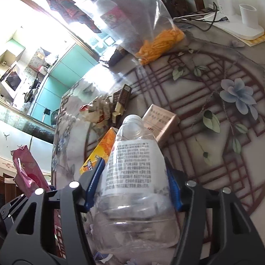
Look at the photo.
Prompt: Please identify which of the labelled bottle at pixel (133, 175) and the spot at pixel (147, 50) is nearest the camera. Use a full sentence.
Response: Comparing the labelled bottle at pixel (133, 175) and the spot at pixel (147, 50), the smaller distance from the camera belongs to the labelled bottle at pixel (133, 175).

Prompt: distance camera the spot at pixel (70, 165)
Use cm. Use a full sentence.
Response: The distance from the camera to the spot at pixel (70, 165) is 33.8 cm.

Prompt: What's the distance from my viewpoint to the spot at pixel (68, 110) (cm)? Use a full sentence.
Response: From the look of it, the spot at pixel (68, 110) is 48.0 cm from the camera.

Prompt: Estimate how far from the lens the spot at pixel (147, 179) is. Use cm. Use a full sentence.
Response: From where the picture was taken, the spot at pixel (147, 179) is about 7.8 cm away.

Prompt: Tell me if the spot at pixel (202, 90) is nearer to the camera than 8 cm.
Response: Nope.

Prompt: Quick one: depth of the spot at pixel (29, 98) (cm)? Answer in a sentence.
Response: The distance from the camera to the spot at pixel (29, 98) comes out to 173.8 cm.

